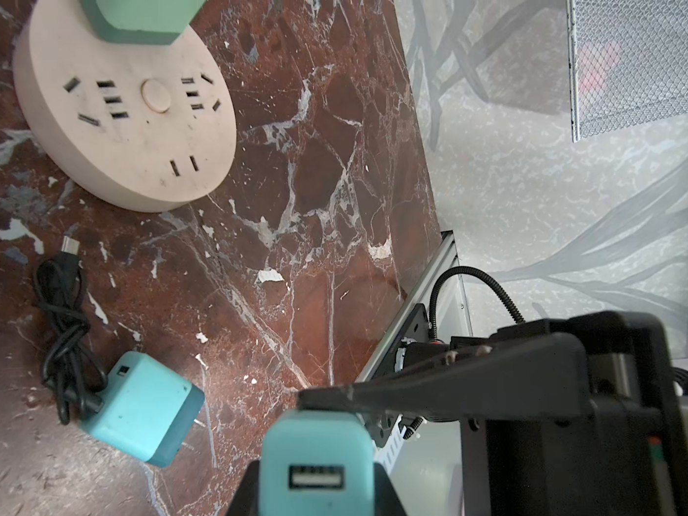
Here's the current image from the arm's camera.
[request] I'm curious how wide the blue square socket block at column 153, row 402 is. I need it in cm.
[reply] 4.6cm
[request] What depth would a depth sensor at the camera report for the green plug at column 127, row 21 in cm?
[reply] 14.3cm
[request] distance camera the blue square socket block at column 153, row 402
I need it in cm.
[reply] 16.8cm
